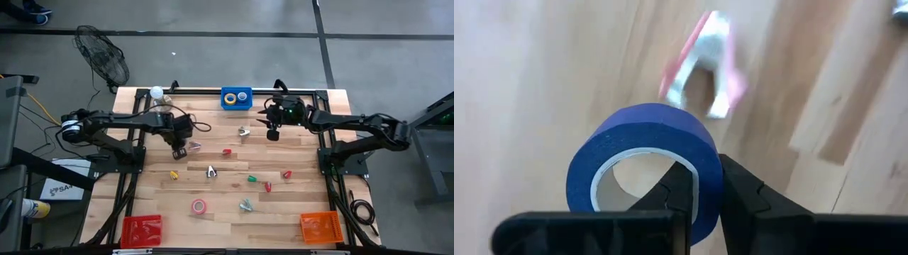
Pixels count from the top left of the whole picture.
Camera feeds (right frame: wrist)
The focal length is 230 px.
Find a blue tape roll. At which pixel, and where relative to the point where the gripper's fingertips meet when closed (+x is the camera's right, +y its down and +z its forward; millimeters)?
(645, 160), offset (-35, 0, 45)

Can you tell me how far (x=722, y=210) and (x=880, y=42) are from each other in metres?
0.158

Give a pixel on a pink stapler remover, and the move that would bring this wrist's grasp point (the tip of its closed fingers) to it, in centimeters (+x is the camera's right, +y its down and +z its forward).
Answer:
(702, 63), offset (0.2, -6.0, 3.0)

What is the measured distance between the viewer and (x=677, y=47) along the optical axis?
14.4 centimetres

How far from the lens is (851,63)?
5.95 inches

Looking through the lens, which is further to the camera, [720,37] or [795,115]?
[795,115]

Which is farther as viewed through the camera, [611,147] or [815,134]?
[815,134]

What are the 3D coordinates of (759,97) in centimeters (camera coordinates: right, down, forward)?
(5.0, -2.2, 15.2)

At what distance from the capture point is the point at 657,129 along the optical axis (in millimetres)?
82

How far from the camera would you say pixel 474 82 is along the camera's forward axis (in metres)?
0.141

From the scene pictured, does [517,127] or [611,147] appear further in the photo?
[517,127]

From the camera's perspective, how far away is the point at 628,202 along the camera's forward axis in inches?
4.75

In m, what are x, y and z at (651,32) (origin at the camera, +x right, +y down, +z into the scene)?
(-0.019, -0.061, 0.142)

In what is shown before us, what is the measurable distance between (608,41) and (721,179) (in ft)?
0.363

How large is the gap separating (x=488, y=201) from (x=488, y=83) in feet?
0.258

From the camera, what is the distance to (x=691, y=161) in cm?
8.4

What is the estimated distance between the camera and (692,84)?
14.8cm

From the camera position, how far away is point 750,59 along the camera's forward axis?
14.8 centimetres

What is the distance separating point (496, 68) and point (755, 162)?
6.97 inches
